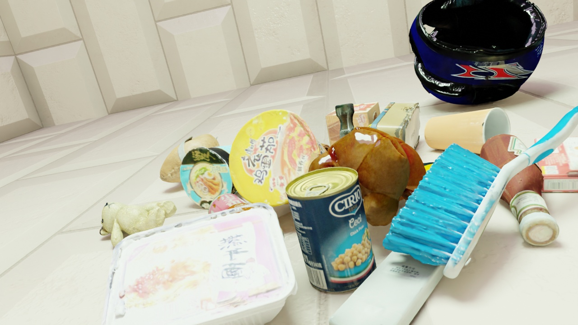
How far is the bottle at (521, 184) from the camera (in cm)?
50.2
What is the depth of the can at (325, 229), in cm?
43.3
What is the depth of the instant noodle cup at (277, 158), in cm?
61.8
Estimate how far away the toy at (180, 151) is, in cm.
93.0
